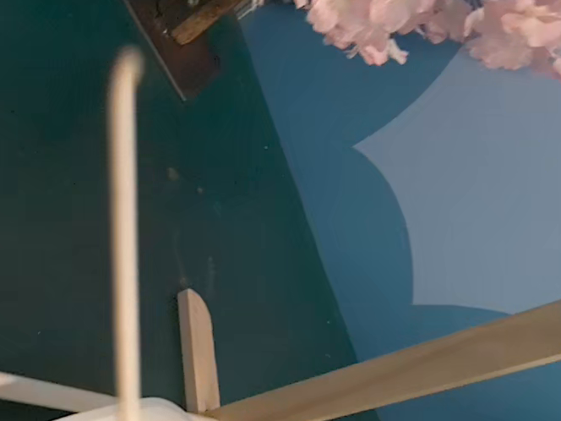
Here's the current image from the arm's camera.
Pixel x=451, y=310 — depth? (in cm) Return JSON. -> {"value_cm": 74.0}
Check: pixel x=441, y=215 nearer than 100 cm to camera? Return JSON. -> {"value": true}
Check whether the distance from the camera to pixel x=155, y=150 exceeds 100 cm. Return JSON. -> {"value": false}
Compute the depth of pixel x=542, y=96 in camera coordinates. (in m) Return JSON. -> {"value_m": 0.694}
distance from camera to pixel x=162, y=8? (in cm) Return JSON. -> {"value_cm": 59.2}
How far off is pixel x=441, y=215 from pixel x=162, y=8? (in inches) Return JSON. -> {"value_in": 15.5}
